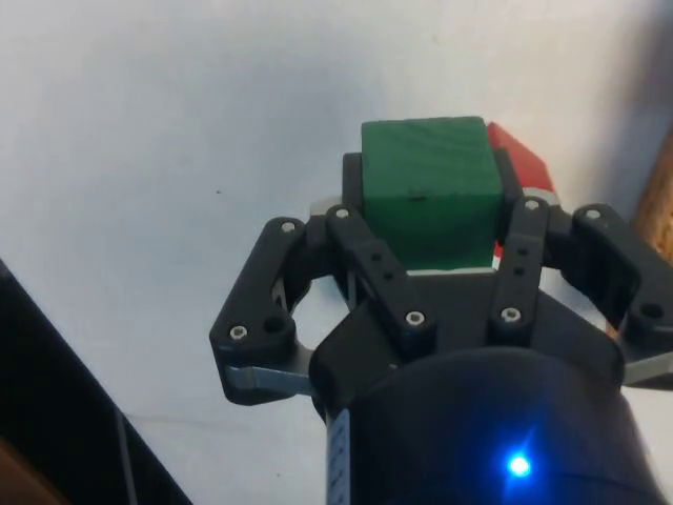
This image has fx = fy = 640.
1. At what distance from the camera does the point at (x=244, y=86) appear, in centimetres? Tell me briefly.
The depth is 37.0cm.
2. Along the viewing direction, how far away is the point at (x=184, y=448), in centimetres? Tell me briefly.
That's 67.8cm.
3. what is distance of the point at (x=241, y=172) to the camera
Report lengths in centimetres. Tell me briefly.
That's 41.4cm.
